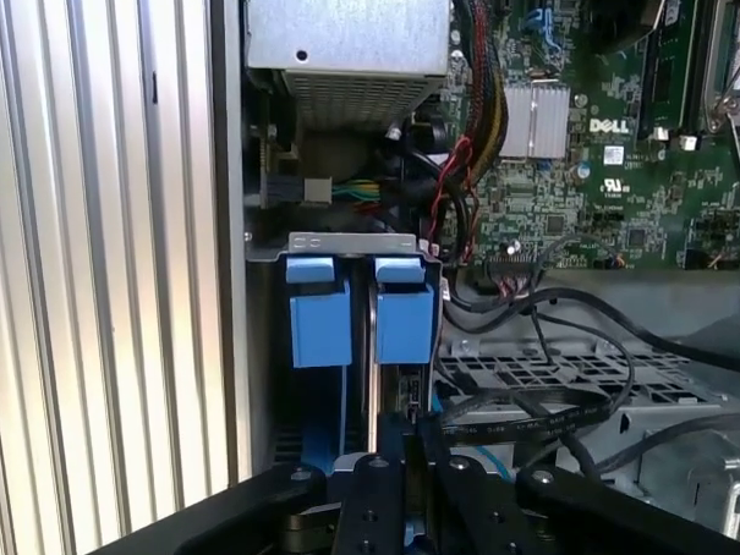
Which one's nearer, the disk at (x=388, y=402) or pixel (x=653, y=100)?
The disk at (x=388, y=402).
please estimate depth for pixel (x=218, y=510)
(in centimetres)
About 8.9 centimeters.
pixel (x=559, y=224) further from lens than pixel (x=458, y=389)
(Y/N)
Y.
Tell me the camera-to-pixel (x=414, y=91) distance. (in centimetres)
About 17.4 centimeters.
